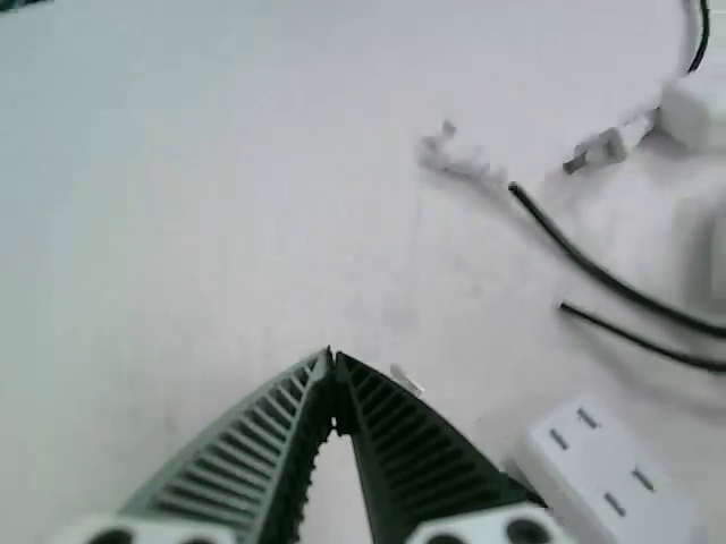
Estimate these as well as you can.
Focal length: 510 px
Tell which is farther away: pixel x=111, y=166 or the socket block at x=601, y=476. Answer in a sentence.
It's pixel x=111, y=166.
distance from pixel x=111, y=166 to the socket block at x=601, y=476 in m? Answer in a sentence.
That's roughly 0.238 m.
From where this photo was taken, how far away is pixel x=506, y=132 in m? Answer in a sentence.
It's roughly 0.211 m from the lens.
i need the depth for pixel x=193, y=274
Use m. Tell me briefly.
Maybe 0.215 m.
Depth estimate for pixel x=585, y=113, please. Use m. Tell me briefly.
Somewhere near 0.207 m.
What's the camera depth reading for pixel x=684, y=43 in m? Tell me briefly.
0.212 m, roughly.
